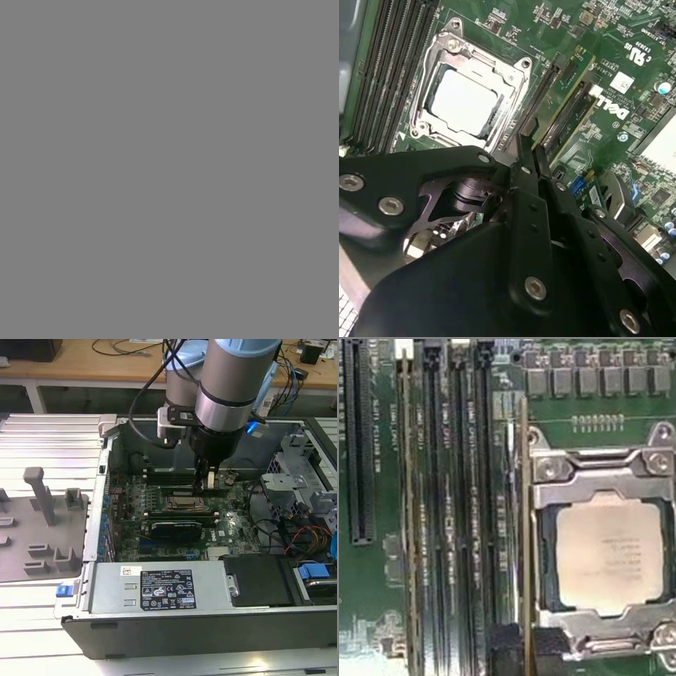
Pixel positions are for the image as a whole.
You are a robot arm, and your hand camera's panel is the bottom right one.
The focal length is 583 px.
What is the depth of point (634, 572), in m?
0.229
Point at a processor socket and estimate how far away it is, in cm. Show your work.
Position in the image: (610, 552)
Edge pixels: (613, 447), (622, 655)
Span in the image = √((622 − 613)² + (655 − 447)²) = 208 px
Actual span ≈ 8.3 cm
Distance from the camera = focal length × actual span / span in the image = 583 × 8.3 / 208 = 23.3 cm
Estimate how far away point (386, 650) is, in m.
0.223
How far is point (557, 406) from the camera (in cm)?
23.4
